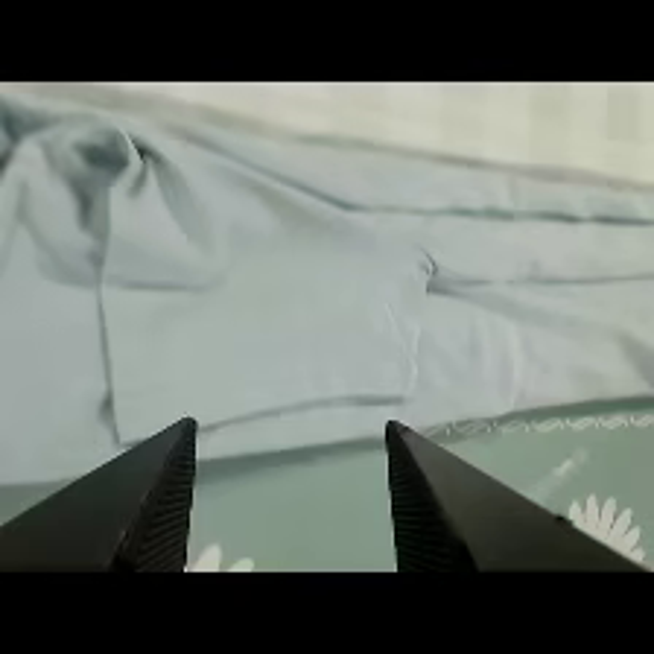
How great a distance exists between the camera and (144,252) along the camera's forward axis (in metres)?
0.341

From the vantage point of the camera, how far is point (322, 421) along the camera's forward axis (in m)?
0.391

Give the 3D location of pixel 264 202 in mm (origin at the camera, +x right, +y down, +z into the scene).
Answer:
(-22, -72, 373)

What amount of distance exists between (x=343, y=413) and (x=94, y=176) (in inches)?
7.18

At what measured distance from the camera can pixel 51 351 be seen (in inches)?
12.59

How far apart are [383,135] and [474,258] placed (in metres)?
0.098

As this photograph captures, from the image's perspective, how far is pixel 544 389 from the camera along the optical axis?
18.82 inches

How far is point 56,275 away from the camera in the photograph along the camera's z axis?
0.321m

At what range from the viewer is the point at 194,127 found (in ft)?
1.154

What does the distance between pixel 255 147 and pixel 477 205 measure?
0.157 metres

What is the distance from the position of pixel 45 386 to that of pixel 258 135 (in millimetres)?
168

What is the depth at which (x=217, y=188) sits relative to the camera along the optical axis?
14.15 inches

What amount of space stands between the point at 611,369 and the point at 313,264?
0.260 m

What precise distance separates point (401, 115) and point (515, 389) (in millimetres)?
192

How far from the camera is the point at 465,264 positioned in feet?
1.453

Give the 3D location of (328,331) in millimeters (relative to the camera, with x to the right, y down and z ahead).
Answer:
(13, -4, 393)

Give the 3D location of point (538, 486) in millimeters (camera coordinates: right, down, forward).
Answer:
(159, 100, 476)

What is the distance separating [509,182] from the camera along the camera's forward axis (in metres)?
0.461

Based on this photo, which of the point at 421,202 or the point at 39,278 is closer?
the point at 39,278

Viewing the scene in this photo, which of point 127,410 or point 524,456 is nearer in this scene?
point 127,410

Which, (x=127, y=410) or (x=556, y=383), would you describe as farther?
(x=556, y=383)
